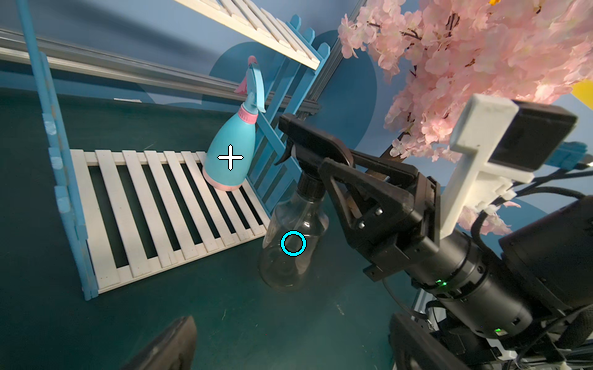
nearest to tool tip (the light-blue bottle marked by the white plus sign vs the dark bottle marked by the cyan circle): the dark bottle
